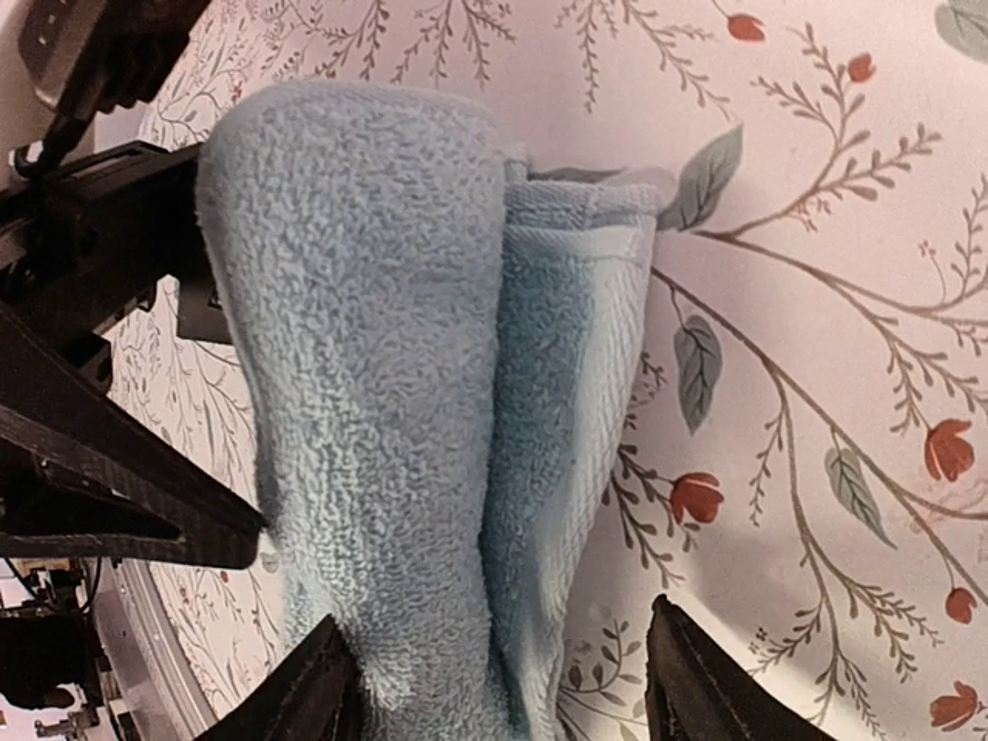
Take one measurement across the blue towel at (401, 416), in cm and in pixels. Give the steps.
Physical span ~ 7.2 cm
Opposite edges: (252, 397), (615, 444)
Span in the image = sqrt((615 - 252)**2 + (444 - 397)**2) = 366 px
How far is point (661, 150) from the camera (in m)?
0.11
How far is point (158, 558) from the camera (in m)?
0.09
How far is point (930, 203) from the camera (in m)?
0.07
